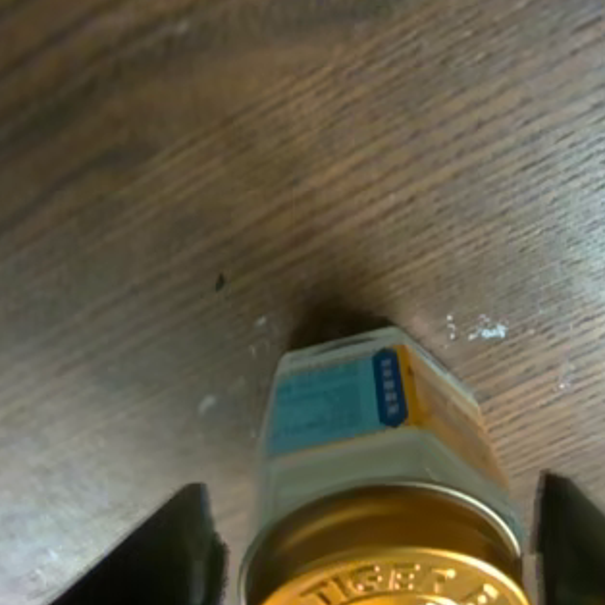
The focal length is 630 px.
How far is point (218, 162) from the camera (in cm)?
10.2
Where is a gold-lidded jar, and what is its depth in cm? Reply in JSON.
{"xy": [386, 561], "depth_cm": 7.1}
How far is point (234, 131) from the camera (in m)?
0.100
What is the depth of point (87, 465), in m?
0.130
